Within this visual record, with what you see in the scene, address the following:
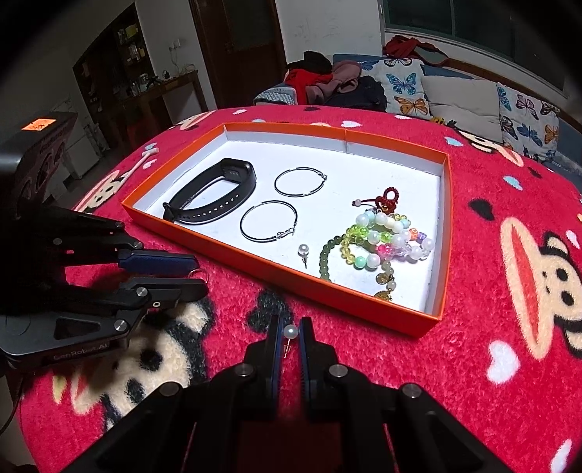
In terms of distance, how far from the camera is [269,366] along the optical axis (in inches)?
3.14

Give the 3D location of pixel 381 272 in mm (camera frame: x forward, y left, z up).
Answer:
(155, -62, -23)

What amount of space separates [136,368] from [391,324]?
0.555 ft

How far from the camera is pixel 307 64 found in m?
1.224

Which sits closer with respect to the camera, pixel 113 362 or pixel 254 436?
pixel 254 436

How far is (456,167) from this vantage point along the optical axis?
0.779 ft

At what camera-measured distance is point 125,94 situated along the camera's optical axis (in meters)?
2.747

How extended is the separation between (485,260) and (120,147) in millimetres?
3224

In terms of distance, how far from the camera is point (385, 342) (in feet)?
0.408

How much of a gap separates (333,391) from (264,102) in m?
1.378

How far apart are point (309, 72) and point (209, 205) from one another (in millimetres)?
1412

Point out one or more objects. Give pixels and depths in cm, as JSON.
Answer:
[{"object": "pearl stud earring", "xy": [290, 333], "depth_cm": 12.4}]

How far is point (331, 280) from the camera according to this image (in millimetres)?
155

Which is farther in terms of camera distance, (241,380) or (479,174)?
(479,174)

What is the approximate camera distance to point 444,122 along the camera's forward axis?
1.129 metres

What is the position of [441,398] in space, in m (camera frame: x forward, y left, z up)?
(0.093, -0.087, -0.089)

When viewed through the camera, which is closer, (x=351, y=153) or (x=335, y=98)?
(x=351, y=153)

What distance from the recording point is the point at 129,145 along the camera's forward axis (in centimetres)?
226.7
